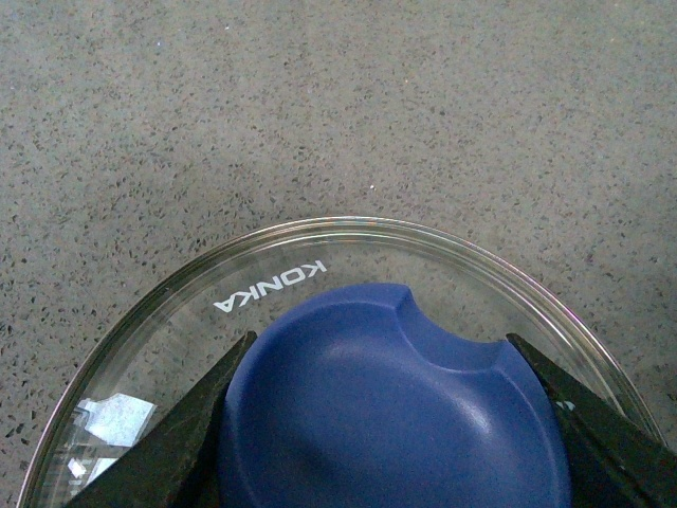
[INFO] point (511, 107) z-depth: 9.3 in
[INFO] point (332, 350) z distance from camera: 3.4 in
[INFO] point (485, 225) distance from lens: 7.4 in
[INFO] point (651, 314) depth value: 6.6 in
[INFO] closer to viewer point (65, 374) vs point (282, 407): Point (282, 407)
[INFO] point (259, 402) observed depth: 3.1 in
